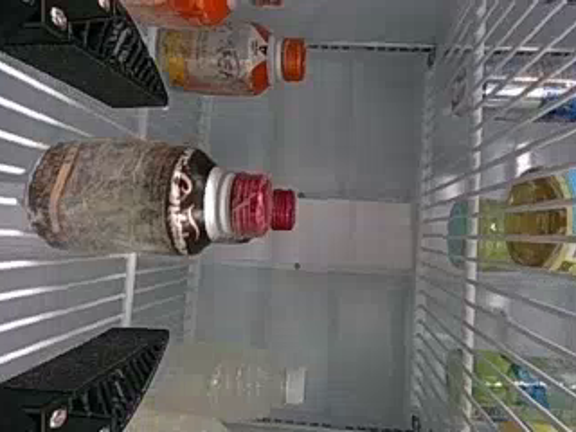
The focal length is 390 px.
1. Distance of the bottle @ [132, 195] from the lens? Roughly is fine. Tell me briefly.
Maybe 8 inches.
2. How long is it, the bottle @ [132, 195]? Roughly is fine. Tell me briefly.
Roughly 8 inches at its longest.
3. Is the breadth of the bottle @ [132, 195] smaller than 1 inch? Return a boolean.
False
